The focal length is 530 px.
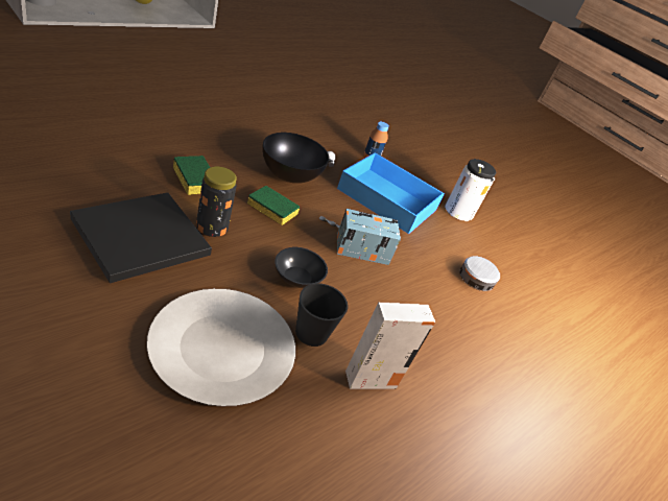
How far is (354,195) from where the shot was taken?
132.5 centimetres

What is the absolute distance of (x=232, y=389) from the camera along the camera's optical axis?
81.8 cm

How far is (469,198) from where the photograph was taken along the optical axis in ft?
4.416

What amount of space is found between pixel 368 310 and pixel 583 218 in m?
0.901

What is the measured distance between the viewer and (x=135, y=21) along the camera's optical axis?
1.754m

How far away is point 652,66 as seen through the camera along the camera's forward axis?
1.991m

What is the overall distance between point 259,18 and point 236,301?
1.566m

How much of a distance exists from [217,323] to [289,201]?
38.5 cm

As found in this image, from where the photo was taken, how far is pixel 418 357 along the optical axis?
0.989 m

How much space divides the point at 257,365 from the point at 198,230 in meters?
0.341

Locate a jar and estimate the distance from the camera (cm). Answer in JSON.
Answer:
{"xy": [470, 189], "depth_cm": 133.1}

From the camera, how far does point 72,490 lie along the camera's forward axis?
66.2 centimetres

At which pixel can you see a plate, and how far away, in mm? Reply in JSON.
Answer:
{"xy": [221, 347], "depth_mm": 881}

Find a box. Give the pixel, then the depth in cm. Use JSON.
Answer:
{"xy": [139, 236], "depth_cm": 99.7}

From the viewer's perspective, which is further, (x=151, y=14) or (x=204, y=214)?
(x=151, y=14)

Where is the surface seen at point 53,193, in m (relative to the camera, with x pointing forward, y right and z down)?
(1.051, -0.553, -0.112)

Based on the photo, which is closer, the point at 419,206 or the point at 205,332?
the point at 205,332

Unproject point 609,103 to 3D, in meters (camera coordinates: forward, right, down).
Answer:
(2.085, 1.077, -0.574)

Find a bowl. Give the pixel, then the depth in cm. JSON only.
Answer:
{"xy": [301, 266], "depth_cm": 108.1}

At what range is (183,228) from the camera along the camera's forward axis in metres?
1.048

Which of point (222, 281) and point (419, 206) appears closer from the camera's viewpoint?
point (222, 281)
